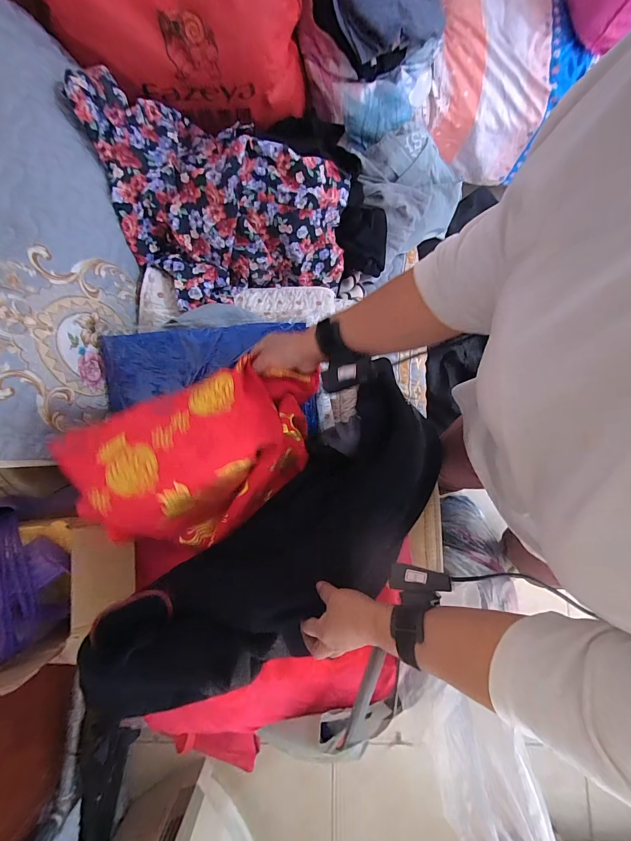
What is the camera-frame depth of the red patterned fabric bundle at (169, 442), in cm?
50.8
